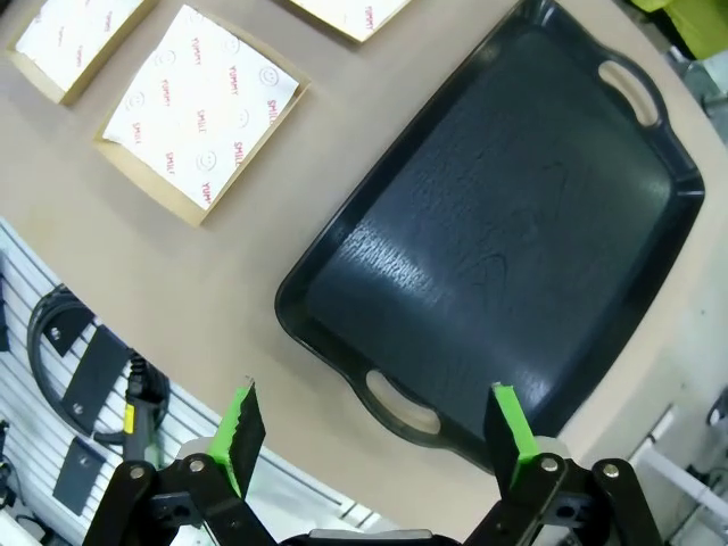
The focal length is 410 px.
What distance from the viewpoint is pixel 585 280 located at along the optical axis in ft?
1.17

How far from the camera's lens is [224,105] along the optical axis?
0.31 meters

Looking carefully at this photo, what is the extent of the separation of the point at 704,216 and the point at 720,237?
0.151 ft

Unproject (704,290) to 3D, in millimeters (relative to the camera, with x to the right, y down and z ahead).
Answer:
(419, 9, 387)

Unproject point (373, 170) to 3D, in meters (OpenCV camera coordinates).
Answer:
(0.007, -0.087, 0.309)

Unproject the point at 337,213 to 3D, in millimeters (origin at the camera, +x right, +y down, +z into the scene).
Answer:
(-21, -53, 311)

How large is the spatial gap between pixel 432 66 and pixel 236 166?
0.19m

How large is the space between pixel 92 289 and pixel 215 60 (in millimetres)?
229

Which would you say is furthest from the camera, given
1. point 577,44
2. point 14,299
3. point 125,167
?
point 14,299

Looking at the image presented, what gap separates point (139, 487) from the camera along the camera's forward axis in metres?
0.08

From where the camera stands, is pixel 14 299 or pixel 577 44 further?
pixel 14 299

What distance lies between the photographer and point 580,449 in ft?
1.27

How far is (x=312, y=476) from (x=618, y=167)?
0.42m

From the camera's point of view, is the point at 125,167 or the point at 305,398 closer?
the point at 125,167

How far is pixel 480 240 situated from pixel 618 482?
0.28m

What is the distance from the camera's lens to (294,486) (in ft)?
1.55

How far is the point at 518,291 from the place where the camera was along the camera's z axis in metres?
0.35

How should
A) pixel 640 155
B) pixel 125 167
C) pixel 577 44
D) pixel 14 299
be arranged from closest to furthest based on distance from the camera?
pixel 125 167 < pixel 577 44 < pixel 640 155 < pixel 14 299

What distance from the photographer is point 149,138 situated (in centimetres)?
30.9

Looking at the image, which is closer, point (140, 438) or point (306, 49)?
point (306, 49)

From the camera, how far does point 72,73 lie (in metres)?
0.29

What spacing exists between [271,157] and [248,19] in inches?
5.25

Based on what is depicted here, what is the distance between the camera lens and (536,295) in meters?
0.35
